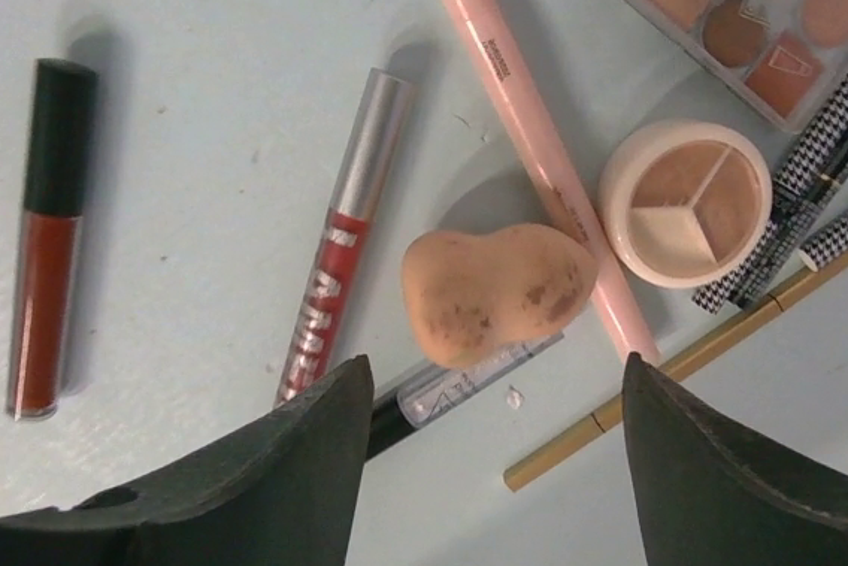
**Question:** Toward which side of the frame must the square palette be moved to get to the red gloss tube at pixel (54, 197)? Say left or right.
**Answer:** left

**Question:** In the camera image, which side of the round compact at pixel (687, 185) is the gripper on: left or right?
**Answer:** left

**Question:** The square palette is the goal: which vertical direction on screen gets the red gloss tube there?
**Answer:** up

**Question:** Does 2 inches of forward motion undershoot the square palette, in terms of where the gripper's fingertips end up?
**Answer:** yep

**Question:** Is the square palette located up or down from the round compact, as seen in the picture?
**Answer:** up

